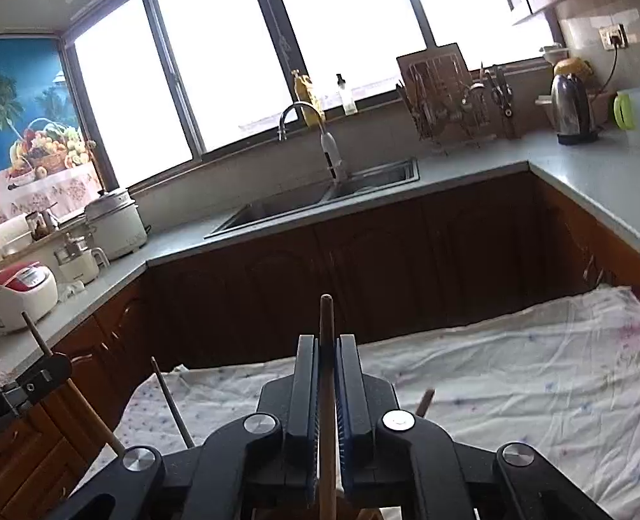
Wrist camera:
**What's the depth of the dish rack at (448, 101) in this frame?**
1.35 m

**What's the depth of pixel (380, 398) in this frame?**
0.09 m

**Quick one: pixel (390, 284) or pixel (411, 5), which is farther out from the camera?**
Pixel (411, 5)

**What distance separates pixel (283, 107) from the camera?**
1.85 m

